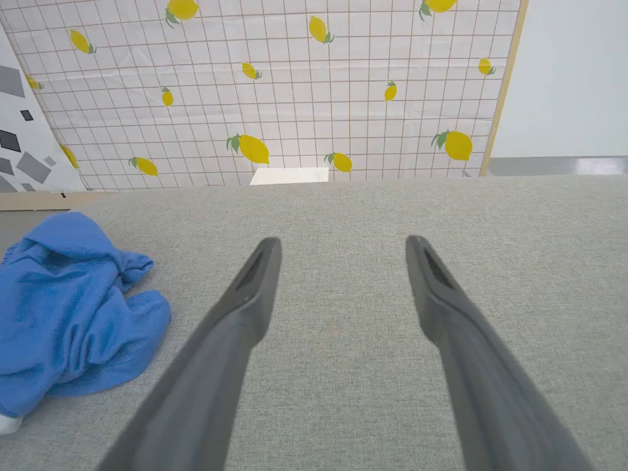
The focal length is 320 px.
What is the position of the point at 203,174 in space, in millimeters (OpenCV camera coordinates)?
(-337, -189, 979)

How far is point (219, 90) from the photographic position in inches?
32.24

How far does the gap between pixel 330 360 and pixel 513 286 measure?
6.45 inches

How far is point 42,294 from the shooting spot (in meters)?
0.219

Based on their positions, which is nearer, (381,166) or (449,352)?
(449,352)

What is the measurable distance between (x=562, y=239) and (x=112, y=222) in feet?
1.631

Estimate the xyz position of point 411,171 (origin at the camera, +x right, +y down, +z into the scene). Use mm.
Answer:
(288, -194, 924)

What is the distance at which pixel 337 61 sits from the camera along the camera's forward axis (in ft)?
2.486

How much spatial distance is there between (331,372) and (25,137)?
3.864ft

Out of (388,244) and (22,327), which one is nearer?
(22,327)

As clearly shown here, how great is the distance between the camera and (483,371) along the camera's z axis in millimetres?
60

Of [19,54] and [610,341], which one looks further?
[19,54]

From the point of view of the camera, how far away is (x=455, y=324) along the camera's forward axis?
0.072 metres

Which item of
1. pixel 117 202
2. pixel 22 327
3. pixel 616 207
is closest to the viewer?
pixel 22 327

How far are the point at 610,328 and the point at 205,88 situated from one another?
90.0cm

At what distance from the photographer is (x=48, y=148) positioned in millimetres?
947

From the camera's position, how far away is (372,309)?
0.250 m

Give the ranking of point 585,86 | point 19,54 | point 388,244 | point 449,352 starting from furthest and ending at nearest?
point 585,86 > point 19,54 > point 388,244 > point 449,352

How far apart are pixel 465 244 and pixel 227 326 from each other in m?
0.279

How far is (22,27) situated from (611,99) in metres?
1.662

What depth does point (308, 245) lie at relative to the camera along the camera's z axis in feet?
1.038

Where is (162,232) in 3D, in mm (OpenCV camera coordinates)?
(-166, -4, 358)

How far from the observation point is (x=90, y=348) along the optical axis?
0.206 metres
